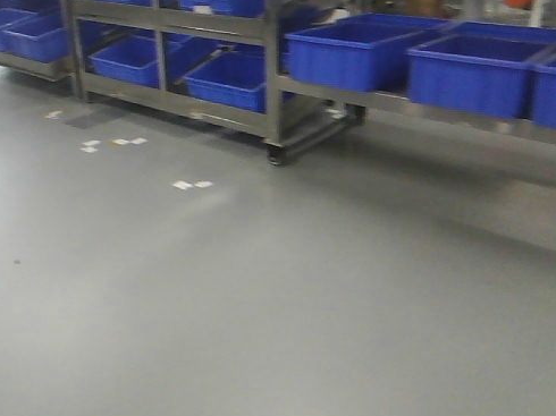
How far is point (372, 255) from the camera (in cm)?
175.2
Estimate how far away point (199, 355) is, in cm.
136.4
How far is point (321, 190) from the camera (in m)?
2.16
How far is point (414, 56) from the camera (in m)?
1.75
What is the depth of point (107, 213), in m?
2.02
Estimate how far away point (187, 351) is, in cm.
137.3
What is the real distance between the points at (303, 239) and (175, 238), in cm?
42.7
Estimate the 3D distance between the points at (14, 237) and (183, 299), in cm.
73.2
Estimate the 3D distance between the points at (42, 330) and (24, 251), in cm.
46.2
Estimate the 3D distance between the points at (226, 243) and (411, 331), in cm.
65.6
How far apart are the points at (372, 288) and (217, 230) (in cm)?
57.2
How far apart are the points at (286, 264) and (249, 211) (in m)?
0.36
